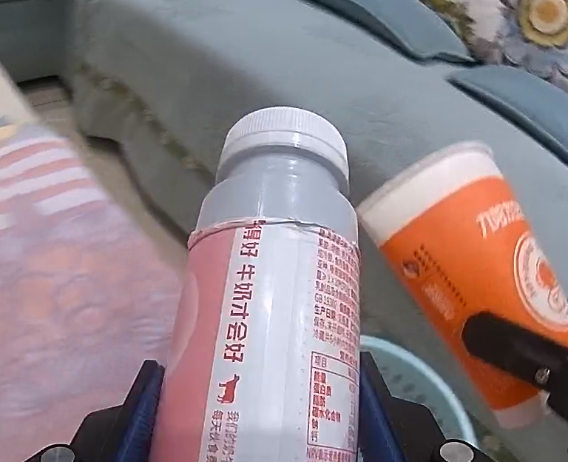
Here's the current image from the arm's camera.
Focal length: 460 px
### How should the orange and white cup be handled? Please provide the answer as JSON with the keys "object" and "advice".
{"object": "orange and white cup", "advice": "Grip it gently around the side so that the wall is not crushed."}

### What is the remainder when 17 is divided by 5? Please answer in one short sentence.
The remainder is 2.

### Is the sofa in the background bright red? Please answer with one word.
No

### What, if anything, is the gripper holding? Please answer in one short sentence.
The gripper is holding a bottle with a white cap and a pink and white label.

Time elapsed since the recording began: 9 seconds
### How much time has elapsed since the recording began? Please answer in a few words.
9 seconds

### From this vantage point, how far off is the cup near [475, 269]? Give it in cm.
about 16.4 cm

